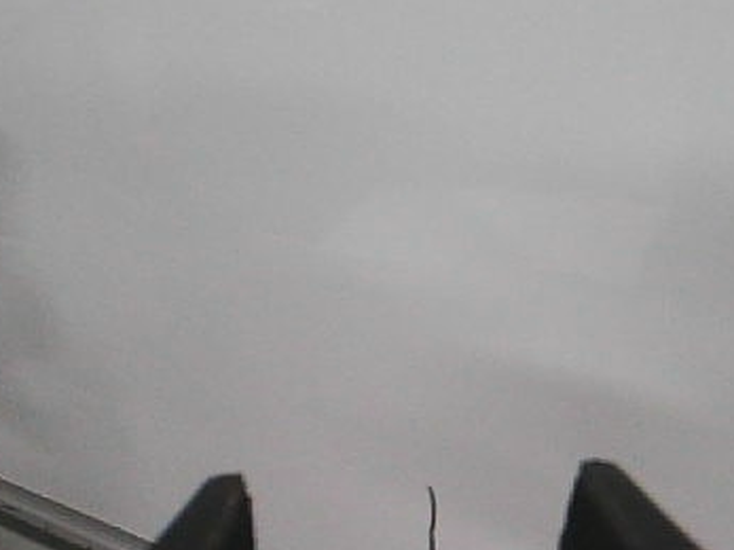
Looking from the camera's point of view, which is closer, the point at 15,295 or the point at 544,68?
the point at 544,68

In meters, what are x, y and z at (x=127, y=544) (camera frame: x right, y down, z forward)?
(-0.097, 0.109, 0.428)

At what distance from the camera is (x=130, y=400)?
14.59 inches

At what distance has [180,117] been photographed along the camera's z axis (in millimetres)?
281

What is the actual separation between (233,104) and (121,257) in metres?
0.08

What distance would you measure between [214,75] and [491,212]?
8.1 cm

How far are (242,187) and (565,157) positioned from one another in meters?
0.10

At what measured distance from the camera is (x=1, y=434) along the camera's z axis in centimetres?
43.8

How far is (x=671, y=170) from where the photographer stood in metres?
0.21

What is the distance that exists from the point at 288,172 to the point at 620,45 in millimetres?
99

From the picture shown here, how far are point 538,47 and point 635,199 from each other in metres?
0.04

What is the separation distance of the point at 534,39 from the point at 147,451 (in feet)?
0.77

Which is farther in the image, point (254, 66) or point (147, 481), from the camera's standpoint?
point (147, 481)

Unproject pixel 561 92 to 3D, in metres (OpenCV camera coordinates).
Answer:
(0.041, -0.039, 0.218)

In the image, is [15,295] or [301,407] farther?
[15,295]

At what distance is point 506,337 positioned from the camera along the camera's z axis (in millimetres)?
262

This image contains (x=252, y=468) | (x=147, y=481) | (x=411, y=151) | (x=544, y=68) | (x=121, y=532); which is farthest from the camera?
(x=121, y=532)

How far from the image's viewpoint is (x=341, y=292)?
11.20 inches

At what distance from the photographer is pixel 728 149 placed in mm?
205

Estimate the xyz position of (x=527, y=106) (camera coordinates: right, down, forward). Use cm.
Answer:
(3.5, -3.7, 22.4)

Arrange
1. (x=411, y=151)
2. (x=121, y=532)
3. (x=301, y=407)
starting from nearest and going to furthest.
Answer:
(x=411, y=151)
(x=301, y=407)
(x=121, y=532)

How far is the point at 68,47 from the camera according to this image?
11.37 inches

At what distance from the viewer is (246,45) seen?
0.839 ft
